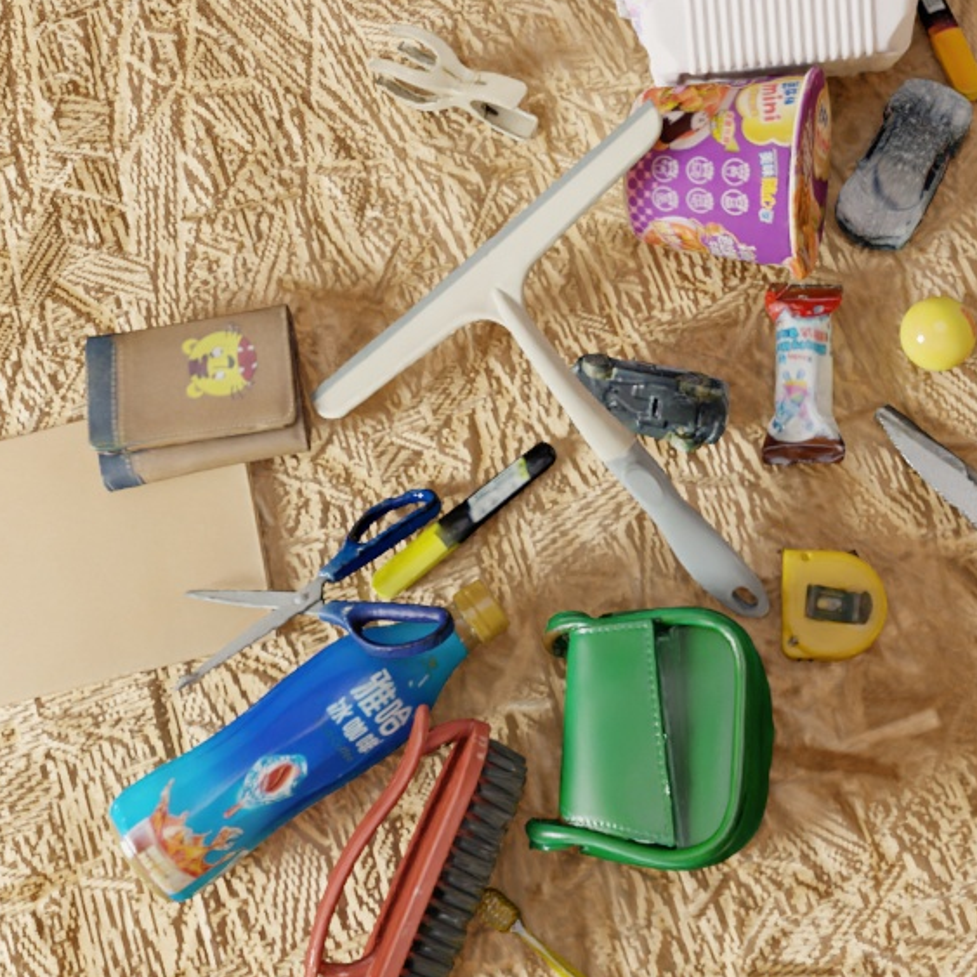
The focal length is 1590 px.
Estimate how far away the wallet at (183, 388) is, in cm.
87.5
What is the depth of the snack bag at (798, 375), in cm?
86.2
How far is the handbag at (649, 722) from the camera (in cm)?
79.8
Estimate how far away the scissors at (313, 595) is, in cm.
82.0
